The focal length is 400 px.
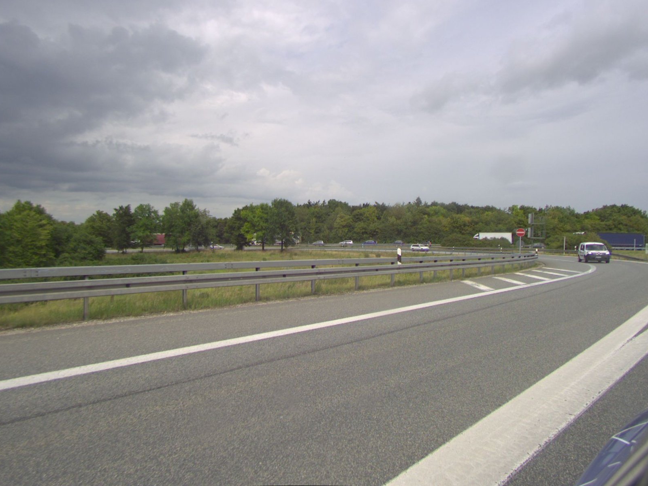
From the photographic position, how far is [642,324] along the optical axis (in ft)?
24.9

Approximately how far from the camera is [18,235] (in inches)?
1750

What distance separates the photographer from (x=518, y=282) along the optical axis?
51.3 feet

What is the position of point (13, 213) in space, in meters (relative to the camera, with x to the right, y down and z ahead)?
(-39.33, -3.60, 49.00)

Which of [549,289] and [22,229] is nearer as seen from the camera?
[549,289]

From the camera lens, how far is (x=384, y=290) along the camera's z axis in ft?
40.3

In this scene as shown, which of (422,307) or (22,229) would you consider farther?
(22,229)

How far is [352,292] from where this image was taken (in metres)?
11.9

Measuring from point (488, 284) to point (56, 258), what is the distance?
55.3 meters

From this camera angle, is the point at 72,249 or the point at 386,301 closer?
the point at 386,301

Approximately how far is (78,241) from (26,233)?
11.9 metres

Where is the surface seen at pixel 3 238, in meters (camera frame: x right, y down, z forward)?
(-38.81, -0.52, 46.64)

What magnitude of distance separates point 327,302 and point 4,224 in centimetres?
4773

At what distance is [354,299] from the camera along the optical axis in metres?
10.4

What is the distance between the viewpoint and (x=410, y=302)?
9.86 metres

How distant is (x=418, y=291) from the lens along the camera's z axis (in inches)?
480

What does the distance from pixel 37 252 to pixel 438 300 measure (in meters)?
49.2

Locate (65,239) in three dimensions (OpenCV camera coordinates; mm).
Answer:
(-36711, -518, 55350)

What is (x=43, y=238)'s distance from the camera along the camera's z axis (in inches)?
1762

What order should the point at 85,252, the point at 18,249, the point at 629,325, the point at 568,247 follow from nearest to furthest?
the point at 629,325 < the point at 18,249 < the point at 85,252 < the point at 568,247

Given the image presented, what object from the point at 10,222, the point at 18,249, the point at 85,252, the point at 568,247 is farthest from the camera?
the point at 568,247

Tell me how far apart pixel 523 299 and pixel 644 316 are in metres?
2.53

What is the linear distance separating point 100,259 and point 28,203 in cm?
1203
